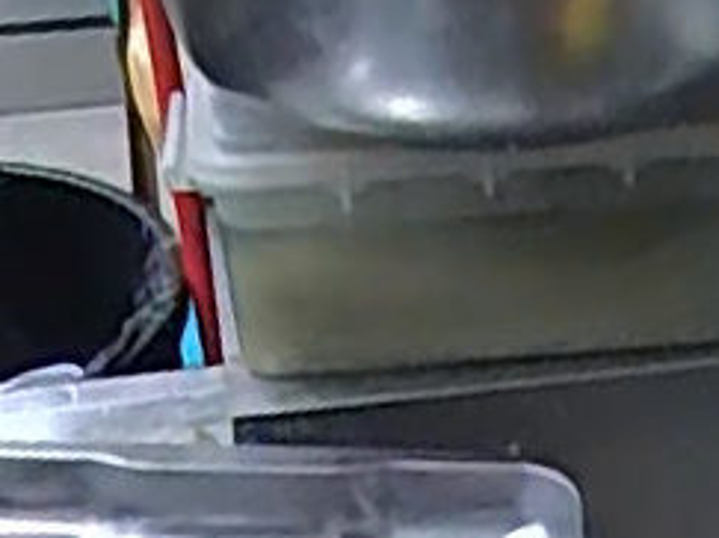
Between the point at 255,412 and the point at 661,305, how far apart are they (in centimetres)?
26.0

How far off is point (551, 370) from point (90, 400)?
0.289 m

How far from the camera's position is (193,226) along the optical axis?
1.293 meters

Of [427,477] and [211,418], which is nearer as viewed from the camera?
[427,477]

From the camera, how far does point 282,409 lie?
1.100 m

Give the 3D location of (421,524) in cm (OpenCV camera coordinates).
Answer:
(3.5, 14.2, 99.3)

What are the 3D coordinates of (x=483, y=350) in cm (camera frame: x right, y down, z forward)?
(7.9, 5.2, 112.6)

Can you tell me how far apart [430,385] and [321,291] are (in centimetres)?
9.1

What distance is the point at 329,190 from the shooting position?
1061mm

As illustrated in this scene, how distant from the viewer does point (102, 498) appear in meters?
1.001

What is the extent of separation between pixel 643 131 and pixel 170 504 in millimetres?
347

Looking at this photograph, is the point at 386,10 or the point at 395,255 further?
the point at 395,255

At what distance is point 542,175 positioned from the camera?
3.427 feet

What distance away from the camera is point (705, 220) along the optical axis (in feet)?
3.533

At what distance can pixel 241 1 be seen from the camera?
1.006m

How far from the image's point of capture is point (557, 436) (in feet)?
3.770

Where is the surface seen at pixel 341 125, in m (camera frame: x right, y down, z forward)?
(-0.010, -0.081, 1.009)

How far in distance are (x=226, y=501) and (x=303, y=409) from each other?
0.115m

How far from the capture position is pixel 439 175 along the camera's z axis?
1.036m

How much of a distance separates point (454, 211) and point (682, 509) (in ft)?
0.903
